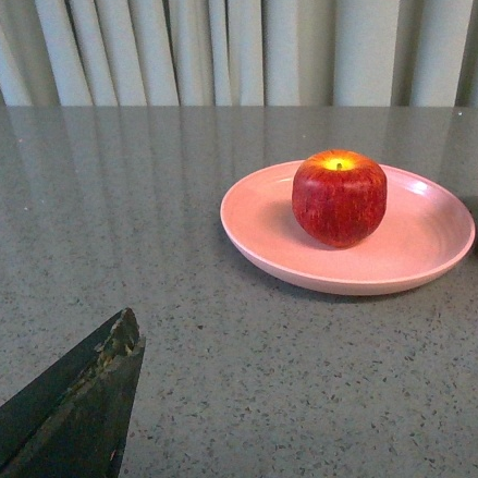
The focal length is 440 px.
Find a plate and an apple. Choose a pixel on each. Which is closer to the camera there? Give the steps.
Plate: pixel (425, 233), depth: about 35.1 cm
Apple: pixel (338, 192), depth: about 29.8 cm
Depths: 29.8 < 35.1
Closer: apple
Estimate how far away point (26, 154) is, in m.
0.523
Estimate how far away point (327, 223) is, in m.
0.309
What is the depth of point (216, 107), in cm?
70.1
